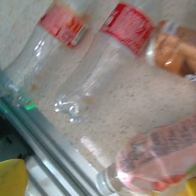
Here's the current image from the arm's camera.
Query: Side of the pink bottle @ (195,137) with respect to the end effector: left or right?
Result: Right, that's it.
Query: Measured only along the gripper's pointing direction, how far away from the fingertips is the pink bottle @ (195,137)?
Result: About 10.5 centimeters along the axis.
